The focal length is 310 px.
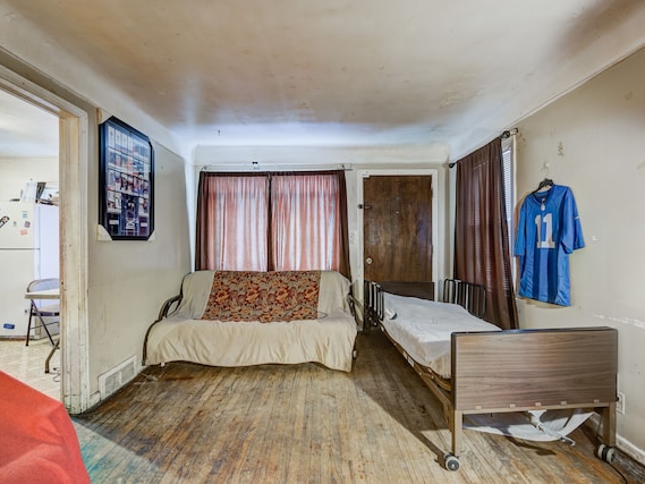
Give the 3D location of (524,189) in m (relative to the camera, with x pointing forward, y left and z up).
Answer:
(2.56, -1.67, 0.43)

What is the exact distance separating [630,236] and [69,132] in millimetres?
3595

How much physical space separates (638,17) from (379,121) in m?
1.87

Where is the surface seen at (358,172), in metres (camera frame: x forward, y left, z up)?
(4.04, -0.47, 0.91)

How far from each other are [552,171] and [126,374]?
149 inches

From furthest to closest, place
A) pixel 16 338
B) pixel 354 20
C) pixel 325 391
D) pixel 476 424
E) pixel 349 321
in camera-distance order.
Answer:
1. pixel 16 338
2. pixel 349 321
3. pixel 325 391
4. pixel 476 424
5. pixel 354 20

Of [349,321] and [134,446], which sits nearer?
[134,446]

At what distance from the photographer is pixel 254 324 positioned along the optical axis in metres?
3.00

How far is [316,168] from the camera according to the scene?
13.4 ft

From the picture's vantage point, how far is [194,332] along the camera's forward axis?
2948mm

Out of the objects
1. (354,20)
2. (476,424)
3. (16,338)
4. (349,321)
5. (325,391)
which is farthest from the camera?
(16,338)

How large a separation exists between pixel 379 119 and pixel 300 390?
2.62m

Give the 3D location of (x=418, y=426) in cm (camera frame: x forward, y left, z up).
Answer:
(205, -64, -123)

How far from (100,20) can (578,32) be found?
266cm

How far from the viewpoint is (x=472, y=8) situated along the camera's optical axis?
1.58 m

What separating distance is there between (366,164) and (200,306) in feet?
8.75

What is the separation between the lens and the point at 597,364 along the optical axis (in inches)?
68.1

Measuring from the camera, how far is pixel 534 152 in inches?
96.9

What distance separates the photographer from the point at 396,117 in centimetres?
304

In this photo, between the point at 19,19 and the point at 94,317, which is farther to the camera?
the point at 94,317

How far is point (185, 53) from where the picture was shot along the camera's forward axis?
6.42ft

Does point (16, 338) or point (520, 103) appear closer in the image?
point (520, 103)

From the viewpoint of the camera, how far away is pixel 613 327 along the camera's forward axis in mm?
1824
